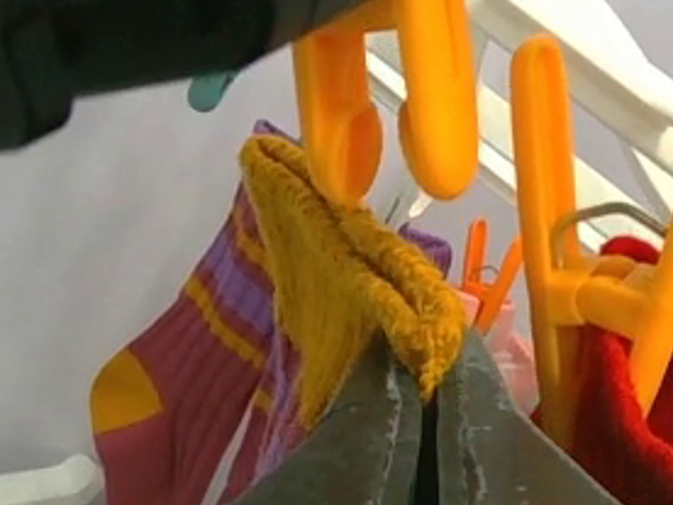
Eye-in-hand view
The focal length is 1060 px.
Based on this photo, what's the distance between the spot at column 440, row 389 and the spot at column 496, row 469, in millimetres?
25 mm
What's the extra depth of the spot at column 330, row 162 beyond the spot at column 440, row 389, in millimetres?
29 mm
The spot at column 588, row 59 — depth, in millimetres?
227 mm
